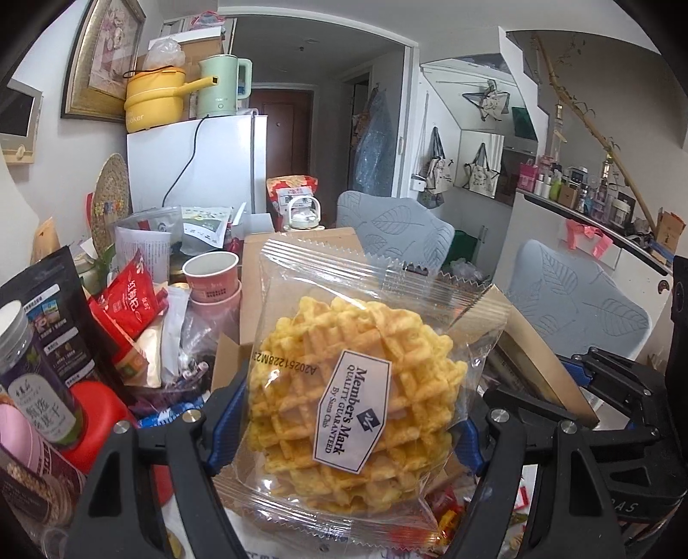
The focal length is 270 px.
Query: What's the depth of the waffle pack located at (366,387) in this frame? Report lengths in millimetres. Just the number.
Result: 80
